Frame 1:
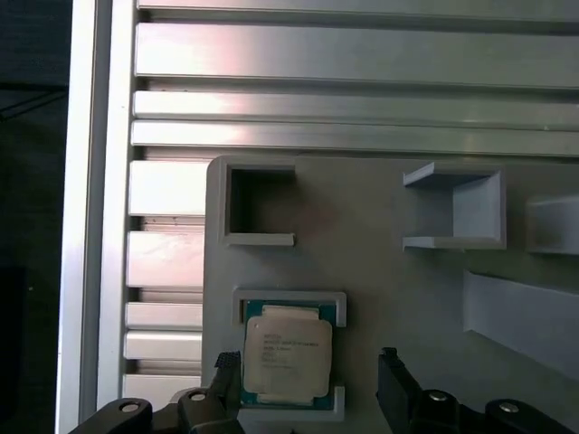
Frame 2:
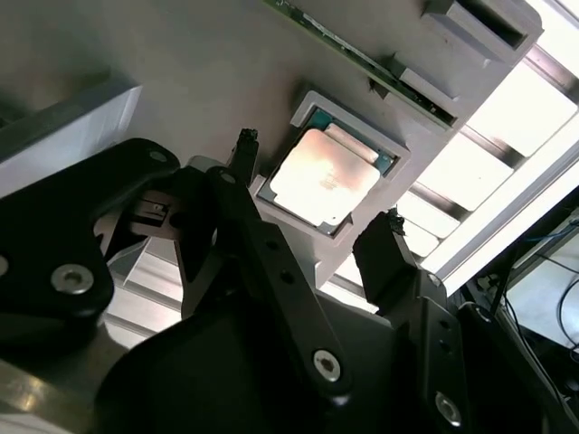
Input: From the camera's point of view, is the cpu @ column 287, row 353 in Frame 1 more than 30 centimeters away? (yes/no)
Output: no
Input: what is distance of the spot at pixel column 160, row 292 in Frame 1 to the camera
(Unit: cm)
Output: 20.3
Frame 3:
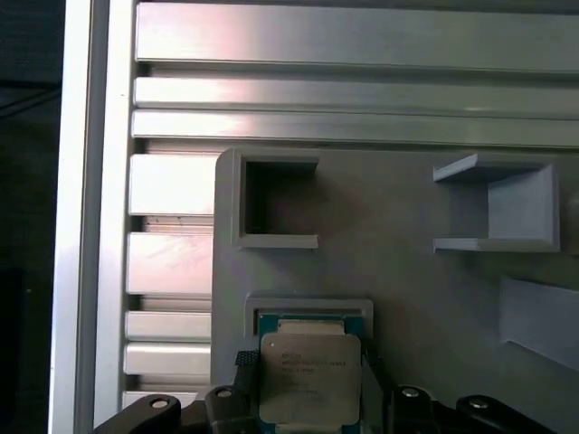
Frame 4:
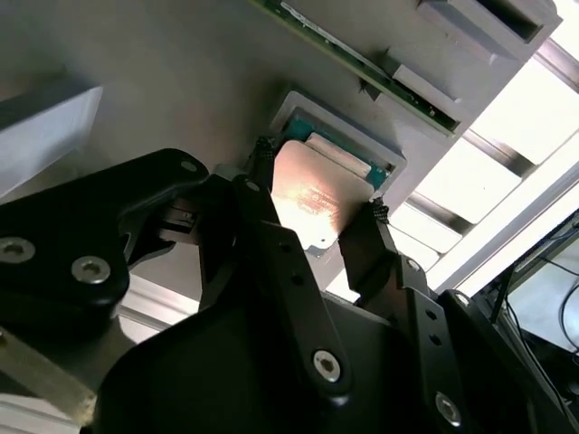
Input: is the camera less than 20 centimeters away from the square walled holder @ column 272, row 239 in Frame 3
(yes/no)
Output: yes
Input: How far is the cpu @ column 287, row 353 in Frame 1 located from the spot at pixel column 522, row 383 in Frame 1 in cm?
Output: 13.1
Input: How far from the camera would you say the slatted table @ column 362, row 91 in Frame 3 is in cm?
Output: 18.6
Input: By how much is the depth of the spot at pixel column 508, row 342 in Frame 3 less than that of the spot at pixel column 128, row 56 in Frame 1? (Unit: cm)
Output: 3.0
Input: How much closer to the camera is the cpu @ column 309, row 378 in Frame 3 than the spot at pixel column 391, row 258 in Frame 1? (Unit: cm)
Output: 4.7
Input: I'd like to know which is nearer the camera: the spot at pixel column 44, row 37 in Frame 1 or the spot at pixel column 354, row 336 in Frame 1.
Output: spot at pixel column 354, row 336 in Frame 1
